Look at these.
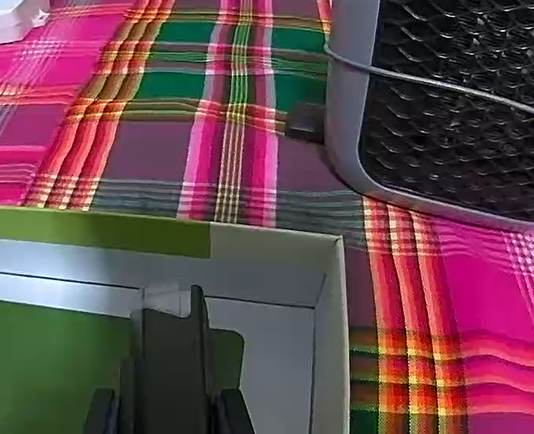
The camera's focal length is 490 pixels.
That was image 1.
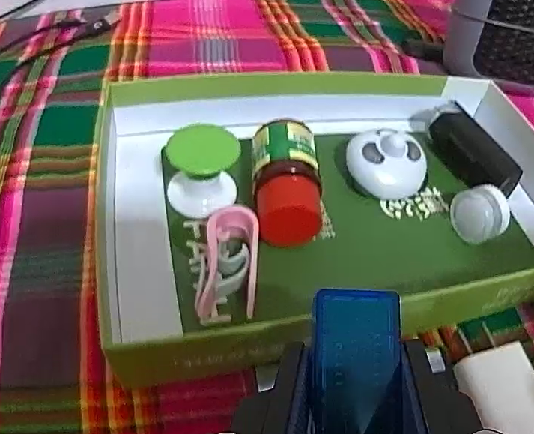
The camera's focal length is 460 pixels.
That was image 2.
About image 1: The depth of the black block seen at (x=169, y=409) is 9.9 cm.
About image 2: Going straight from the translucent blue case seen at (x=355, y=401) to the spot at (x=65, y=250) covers 15.1 cm.
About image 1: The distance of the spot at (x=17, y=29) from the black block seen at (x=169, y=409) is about 31.1 cm.
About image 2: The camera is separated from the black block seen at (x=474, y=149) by 23.4 cm.
